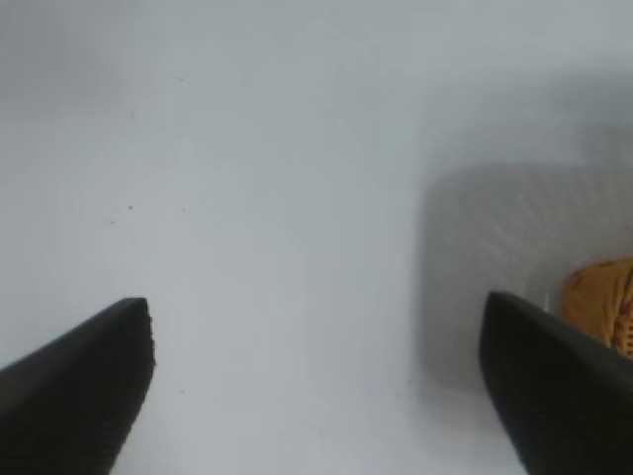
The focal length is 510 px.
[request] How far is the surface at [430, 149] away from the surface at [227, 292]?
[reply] 14.8 centimeters
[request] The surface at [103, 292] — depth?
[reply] 30.1 centimeters
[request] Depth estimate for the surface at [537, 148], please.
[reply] 30.8 centimeters
